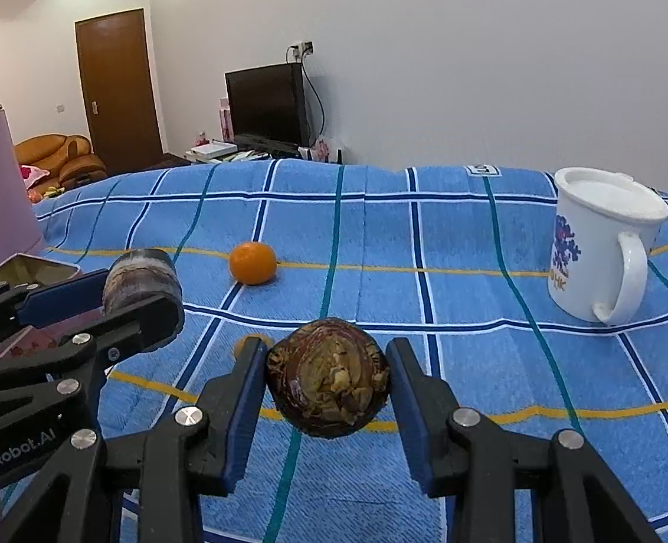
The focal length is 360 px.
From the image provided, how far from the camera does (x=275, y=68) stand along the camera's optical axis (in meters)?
1.654

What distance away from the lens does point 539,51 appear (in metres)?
0.857

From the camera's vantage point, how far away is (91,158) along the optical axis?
291.7 cm

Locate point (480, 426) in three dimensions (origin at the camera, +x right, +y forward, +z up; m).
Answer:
(0.033, 0.072, -0.035)

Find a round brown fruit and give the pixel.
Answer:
(327, 388)

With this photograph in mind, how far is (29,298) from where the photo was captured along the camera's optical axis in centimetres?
12.5

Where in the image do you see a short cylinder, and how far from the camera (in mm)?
(141, 278), 141 mm

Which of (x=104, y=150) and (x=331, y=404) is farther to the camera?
(x=104, y=150)

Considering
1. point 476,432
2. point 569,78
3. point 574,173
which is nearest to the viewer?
point 476,432

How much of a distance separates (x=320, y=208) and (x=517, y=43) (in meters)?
1.064

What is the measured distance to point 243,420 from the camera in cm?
8.2

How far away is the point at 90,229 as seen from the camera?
39.2 cm

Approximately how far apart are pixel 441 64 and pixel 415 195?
1.116m

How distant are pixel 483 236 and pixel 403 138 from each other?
1254mm

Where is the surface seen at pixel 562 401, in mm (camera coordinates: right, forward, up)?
(129, 167, -75)

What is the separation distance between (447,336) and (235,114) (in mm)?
2279

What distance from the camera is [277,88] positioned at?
5.638 feet

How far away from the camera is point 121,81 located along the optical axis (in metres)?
3.322

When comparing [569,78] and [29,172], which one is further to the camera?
[29,172]
